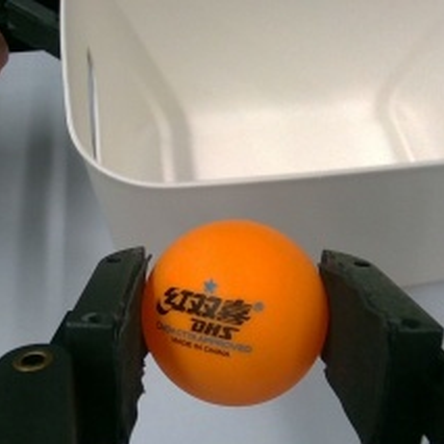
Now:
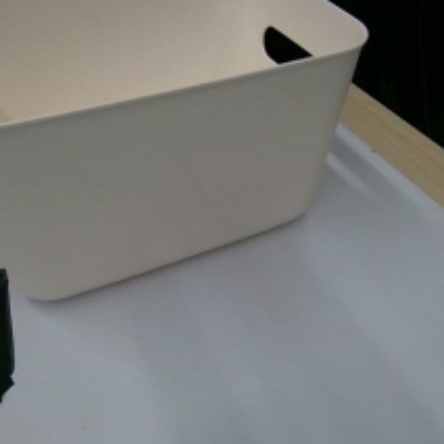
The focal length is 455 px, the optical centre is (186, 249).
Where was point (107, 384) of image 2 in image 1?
[207, 423]
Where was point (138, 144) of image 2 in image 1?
[324, 210]
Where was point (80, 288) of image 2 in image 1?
hidden
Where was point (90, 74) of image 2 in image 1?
[264, 29]
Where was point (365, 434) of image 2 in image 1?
out of view
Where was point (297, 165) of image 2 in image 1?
out of view
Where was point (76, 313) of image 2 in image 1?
hidden
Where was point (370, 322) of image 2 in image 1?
out of view
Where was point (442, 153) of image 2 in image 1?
out of view
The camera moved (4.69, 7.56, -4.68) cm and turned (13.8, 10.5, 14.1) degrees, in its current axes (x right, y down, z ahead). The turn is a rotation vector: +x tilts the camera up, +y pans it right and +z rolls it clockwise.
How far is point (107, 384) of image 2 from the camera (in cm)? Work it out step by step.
In image 1: (207, 423)
Lens distortion: small
Without the rotation = (207, 423) rotated by (-13.8, -10.5, -14.1) degrees = (183, 562)
Disparity in y = 562 - 384 = 178 px
Pixels from centre = 562 - 249 = 313 px
Depth = (focal length * move down - pixels from centre * move ahead) / disparity = (455 * 7.56 - 313 * (-4.68)) / 178 = (3439.8 - (-1464.84)) / 178 = 4904.64 / 178 = 27.6 cm
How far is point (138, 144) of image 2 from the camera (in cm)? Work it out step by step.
In image 1: (324, 210)
Lens distortion: small
Without the rotation = (324, 210) rotated by (-13.8, -10.5, -14.1) degrees = (238, 297)
Disparity in y = 297 - 144 = 153 px
Pixels from centre = 297 - 249 = 48 px
Depth = (focal length * move down - pixels from centre * move ahead) / disparity = (455 * 7.56 - 48 * (-4.68)) / 153 = (3439.8 - (-224.64)) / 153 = 3664.44 / 153 = 24.0 cm
